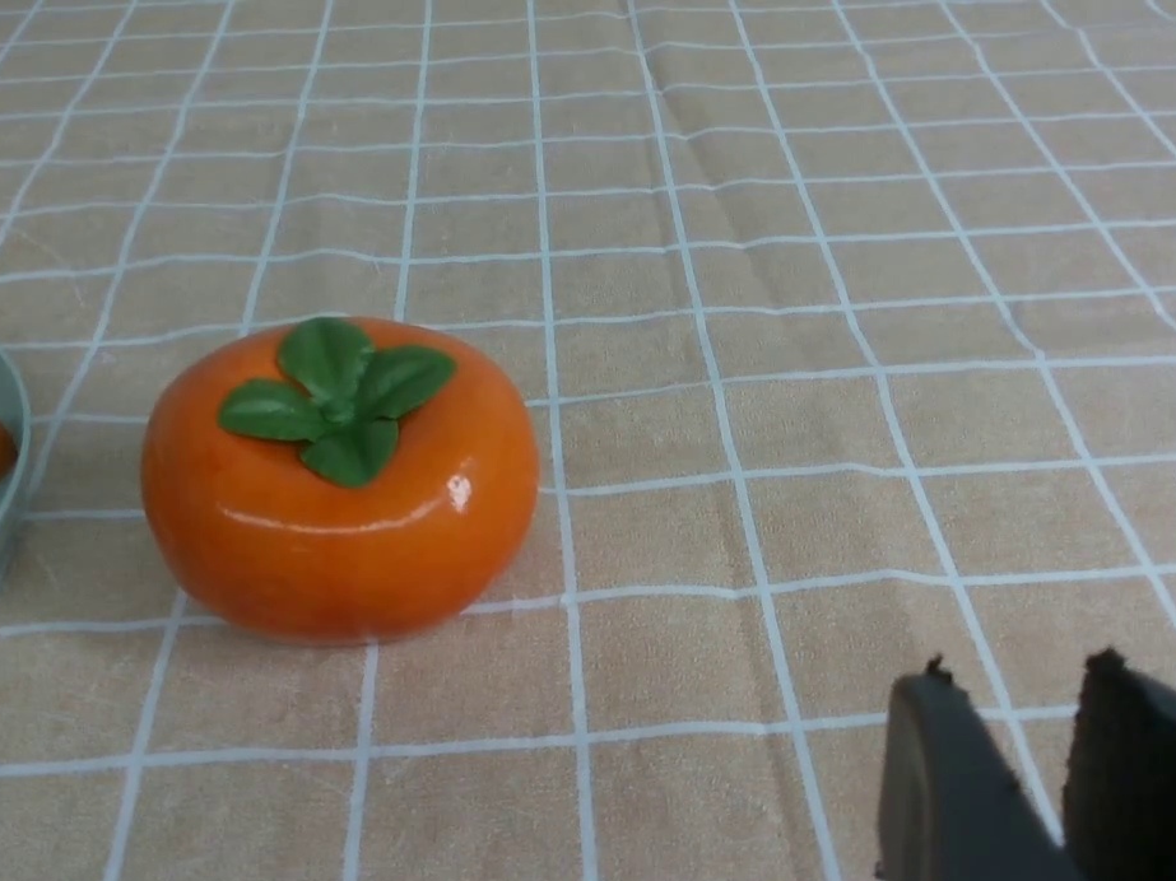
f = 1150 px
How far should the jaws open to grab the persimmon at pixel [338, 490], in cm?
Looks like 8.7 centimetres.

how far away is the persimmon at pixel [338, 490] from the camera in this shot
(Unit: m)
Approximately 0.243 metres.

